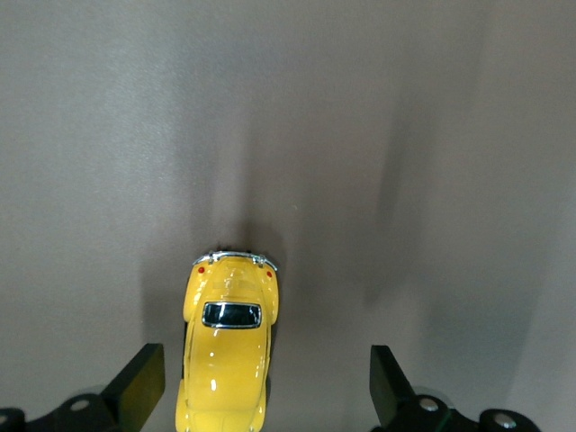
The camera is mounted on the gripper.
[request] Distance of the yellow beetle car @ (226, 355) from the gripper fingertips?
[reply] Around 2.3 cm.
